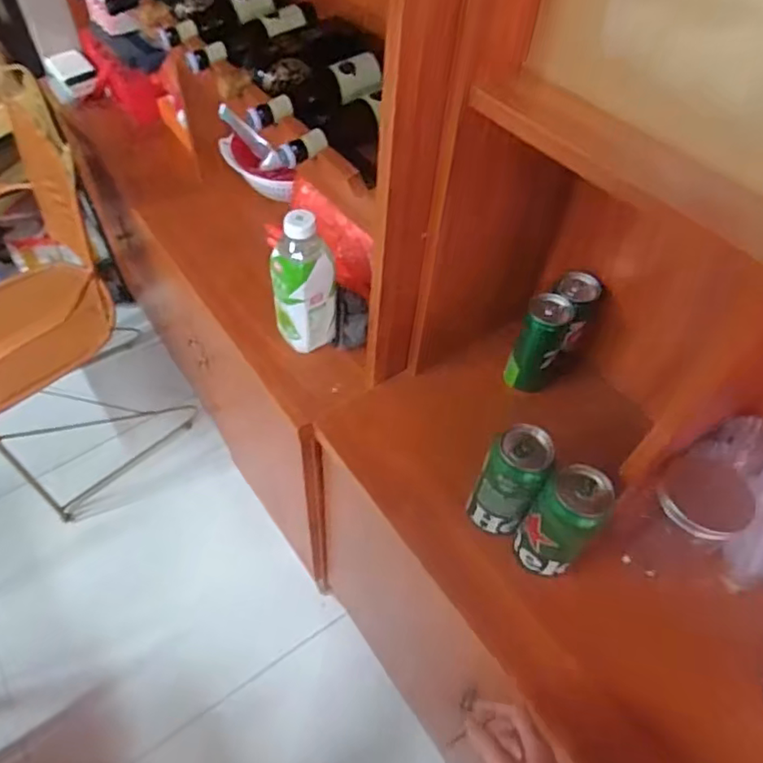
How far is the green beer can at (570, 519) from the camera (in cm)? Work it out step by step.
Opposite edges: (598, 469), (529, 572)
Real size ≈ 13.1 cm
Apparent size = √((598 − 529)² + (572 − 469)²) = 124 px
Focal length ≈ 580 px
Depth = focal length × real size ÷ apparent size = 580 × 13.1 ÷ 124 = 61.3 cm
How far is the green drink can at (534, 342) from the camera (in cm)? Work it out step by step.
Opposite edges: (558, 294), (520, 391)
Real size ≈ 13.6 cm
Apparent size = √((558 − 520)² + (391 − 294)²) = 104 px
Depth = focal length × real size ÷ apparent size = 580 × 13.6 ÷ 104 = 75.8 cm
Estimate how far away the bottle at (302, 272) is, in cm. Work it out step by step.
Opposite edges: (294, 209), (312, 351)
Real size ≈ 19.6 cm
Apparent size = √((312 − 294)² + (351 − 209)²) = 143 px
Depth = focal length × real size ÷ apparent size = 580 × 19.6 ÷ 143 = 79.5 cm
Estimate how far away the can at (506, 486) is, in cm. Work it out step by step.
Opposite edges: (537, 425), (484, 531)
Real size ≈ 13.0 cm
Apparent size = √((537 − 484)² + (531 − 425)²) = 119 px
Depth = focal length × real size ÷ apparent size = 580 × 13.0 ÷ 119 = 63.4 cm
